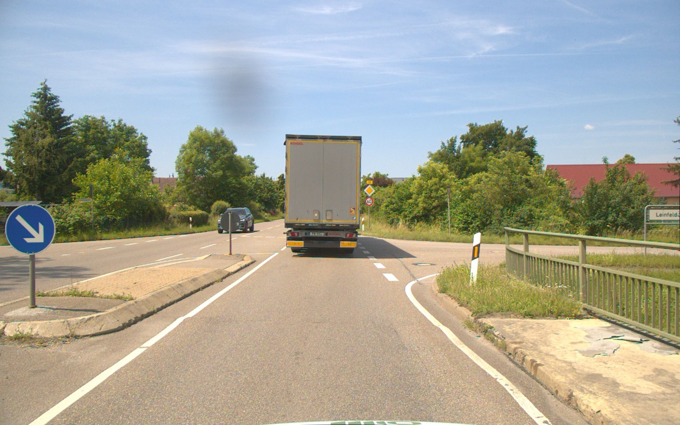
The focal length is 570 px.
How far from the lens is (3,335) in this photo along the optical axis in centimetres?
644

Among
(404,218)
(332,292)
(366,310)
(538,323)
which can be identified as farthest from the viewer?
(404,218)

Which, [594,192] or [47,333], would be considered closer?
[47,333]

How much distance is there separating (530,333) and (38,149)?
211 ft

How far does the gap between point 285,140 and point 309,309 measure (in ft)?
41.7

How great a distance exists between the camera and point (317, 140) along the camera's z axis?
18735mm

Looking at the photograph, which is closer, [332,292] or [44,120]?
[332,292]

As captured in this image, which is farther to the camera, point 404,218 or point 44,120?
point 44,120

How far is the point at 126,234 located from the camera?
3421cm

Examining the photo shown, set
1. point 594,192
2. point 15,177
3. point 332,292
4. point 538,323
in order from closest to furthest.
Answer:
1. point 538,323
2. point 332,292
3. point 594,192
4. point 15,177

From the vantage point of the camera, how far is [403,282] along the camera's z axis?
12.8 m

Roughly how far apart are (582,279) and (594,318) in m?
0.68

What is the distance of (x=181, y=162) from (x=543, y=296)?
212ft

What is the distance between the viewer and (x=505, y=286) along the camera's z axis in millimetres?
9274

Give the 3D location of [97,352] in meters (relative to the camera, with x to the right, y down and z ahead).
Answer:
(-2.64, 1.46, 6.07)

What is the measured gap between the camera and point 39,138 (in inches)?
2408

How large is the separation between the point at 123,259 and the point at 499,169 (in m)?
25.1

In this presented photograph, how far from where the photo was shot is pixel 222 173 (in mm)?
68595

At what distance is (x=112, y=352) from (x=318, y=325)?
2.64 m

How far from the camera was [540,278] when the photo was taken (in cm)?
921

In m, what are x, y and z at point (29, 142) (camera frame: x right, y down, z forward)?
(-33.39, -6.73, 60.39)

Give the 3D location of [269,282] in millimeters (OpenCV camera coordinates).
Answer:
(-1638, 1508, 12300)

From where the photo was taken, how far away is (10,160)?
6103 cm
